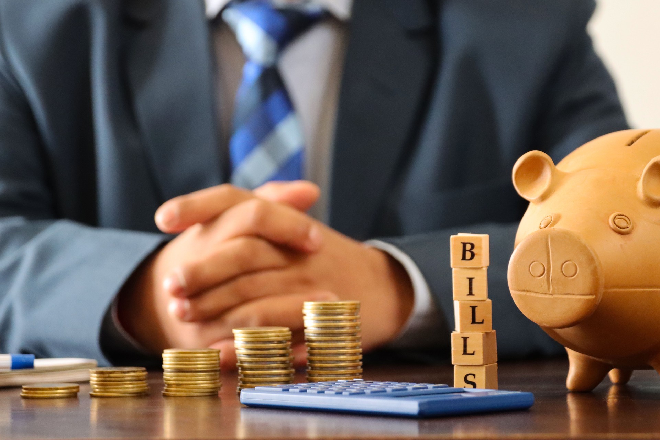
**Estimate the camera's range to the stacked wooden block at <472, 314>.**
19 in

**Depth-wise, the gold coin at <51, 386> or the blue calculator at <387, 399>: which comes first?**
the blue calculator

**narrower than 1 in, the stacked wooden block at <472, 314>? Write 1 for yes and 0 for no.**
1

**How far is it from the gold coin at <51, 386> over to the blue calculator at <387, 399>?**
7 in

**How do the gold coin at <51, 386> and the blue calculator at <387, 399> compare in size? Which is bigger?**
the blue calculator

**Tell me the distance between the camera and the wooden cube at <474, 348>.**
19 in

